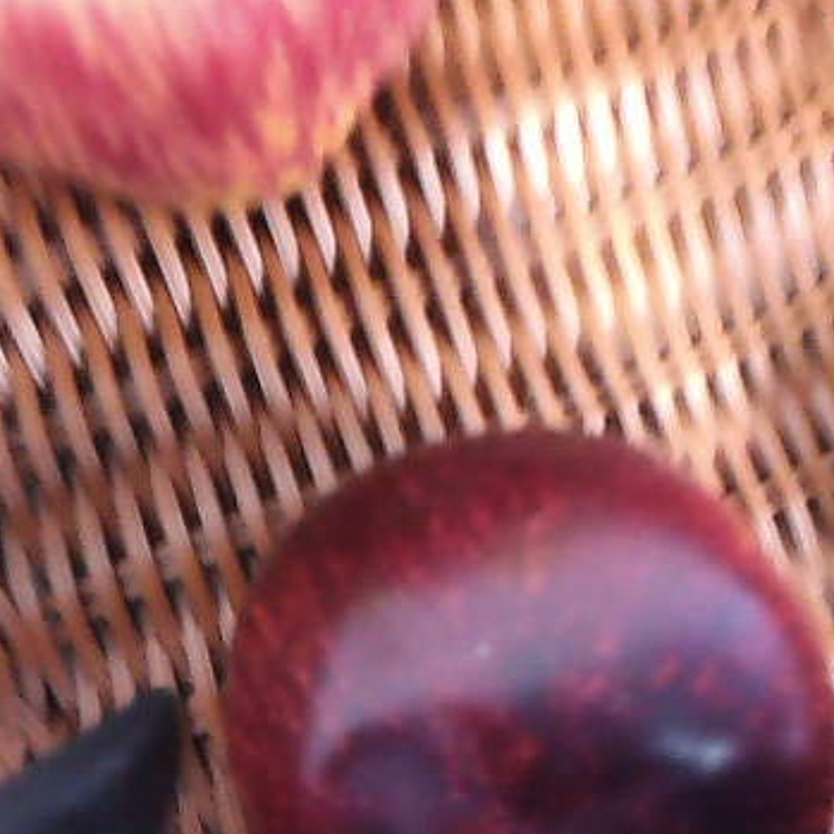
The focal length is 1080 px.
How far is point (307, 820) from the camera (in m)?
0.10
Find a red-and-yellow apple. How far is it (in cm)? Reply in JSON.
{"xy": [108, 20], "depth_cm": 9.5}
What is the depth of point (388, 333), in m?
0.15
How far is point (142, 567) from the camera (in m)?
0.15
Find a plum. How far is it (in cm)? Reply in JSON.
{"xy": [536, 725], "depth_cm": 9.2}
